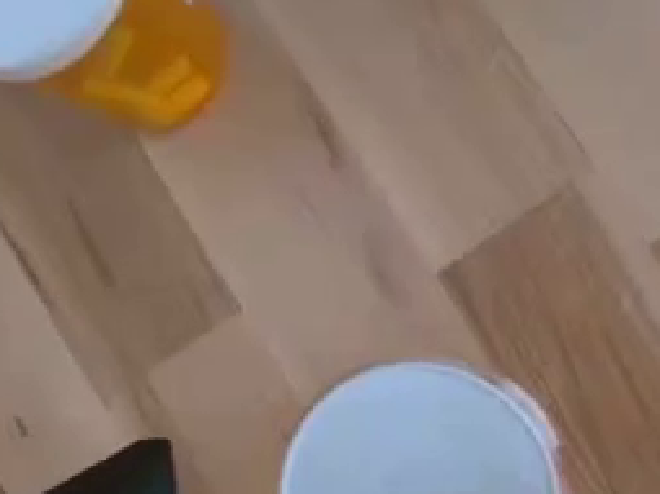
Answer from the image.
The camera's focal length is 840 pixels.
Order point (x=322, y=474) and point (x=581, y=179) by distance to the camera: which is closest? point (x=322, y=474)
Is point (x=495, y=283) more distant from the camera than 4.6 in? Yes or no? yes
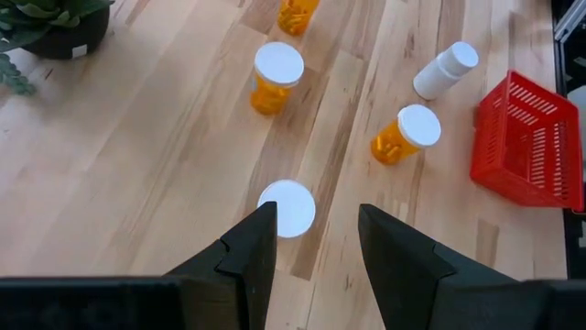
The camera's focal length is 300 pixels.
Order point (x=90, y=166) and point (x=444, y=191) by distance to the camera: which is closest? point (x=90, y=166)
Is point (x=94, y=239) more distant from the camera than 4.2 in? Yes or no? yes
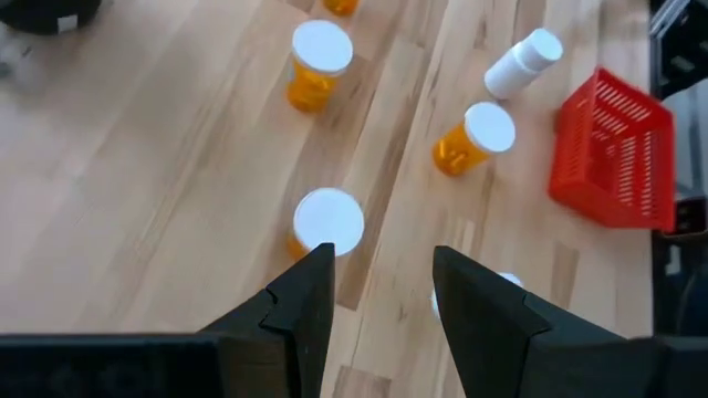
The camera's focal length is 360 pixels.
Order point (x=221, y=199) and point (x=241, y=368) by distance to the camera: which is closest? point (x=241, y=368)
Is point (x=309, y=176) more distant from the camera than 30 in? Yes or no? no
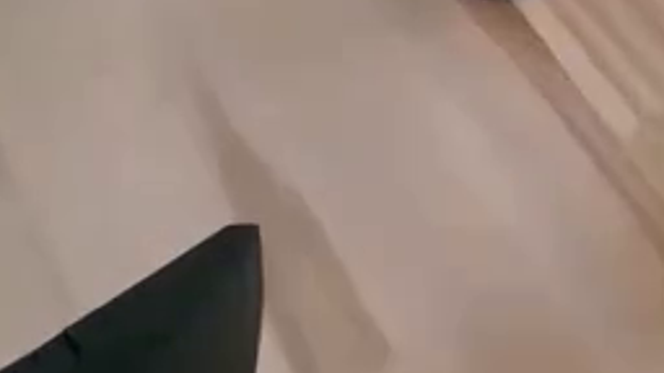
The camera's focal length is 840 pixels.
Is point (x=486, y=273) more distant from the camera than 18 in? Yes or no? no
